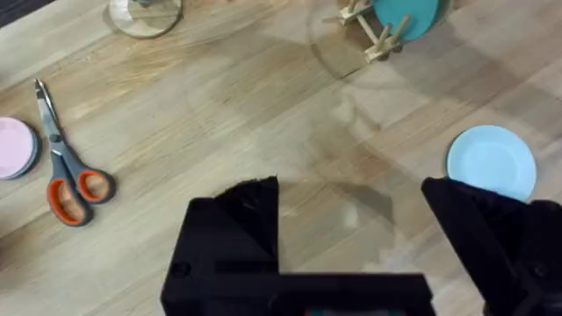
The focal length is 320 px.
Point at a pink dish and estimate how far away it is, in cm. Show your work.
Location: (18, 149)
Edges: (18, 120), (18, 175)
Apparent span = 175 - 120 = 55 px
Actual span ≈ 7.1 cm
Depth = focal length * actual span / apparent span = 320 * 7.1 / 55 = 41.3 cm
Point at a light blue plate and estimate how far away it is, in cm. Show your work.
Location: (490, 161)
Edges: (451, 145), (536, 171)
Apparent span = sqrt((536 - 451)^2 + (171 - 145)^2) = 89 px
Actual span ≈ 11.2 cm
Depth = focal length * actual span / apparent span = 320 * 11.2 / 89 = 40.3 cm
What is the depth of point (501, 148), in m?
0.423
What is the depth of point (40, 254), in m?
0.402
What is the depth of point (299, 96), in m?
0.439
